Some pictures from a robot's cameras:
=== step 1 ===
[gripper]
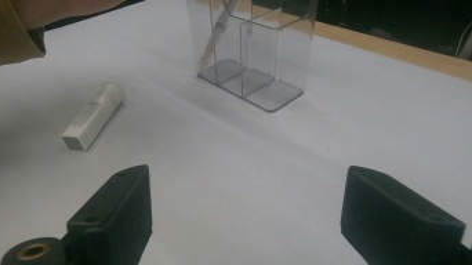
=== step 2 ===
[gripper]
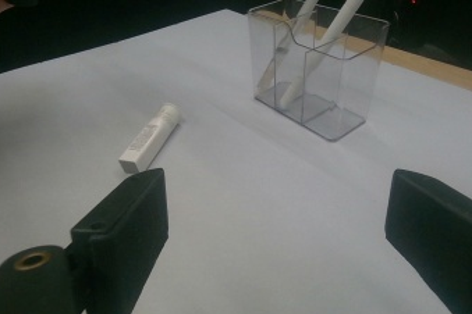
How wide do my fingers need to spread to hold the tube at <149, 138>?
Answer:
Approximately 2.4 centimeters
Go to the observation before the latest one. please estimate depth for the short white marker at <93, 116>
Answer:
Approximately 29.3 centimeters
